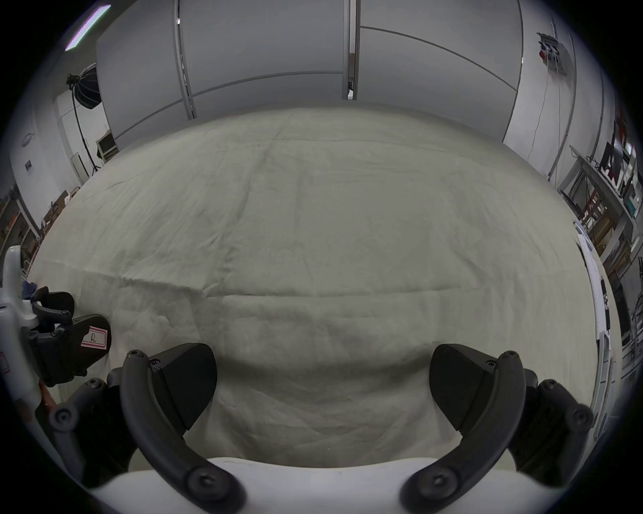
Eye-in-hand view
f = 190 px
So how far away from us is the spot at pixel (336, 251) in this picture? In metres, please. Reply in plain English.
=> In camera coordinates, the spot at pixel (336, 251) has a depth of 0.115 m.
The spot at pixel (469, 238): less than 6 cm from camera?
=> Nope.
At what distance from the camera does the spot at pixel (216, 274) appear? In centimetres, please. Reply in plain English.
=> The camera is separated from the spot at pixel (216, 274) by 10.5 cm.
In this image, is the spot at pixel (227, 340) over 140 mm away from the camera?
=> Nope.
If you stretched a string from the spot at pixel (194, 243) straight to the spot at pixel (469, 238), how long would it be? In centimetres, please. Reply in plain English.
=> The vector from the spot at pixel (194, 243) to the spot at pixel (469, 238) has a length of 21.2 cm.
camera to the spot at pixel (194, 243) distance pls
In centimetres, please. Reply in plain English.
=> In camera coordinates, the spot at pixel (194, 243) has a depth of 11.9 cm.
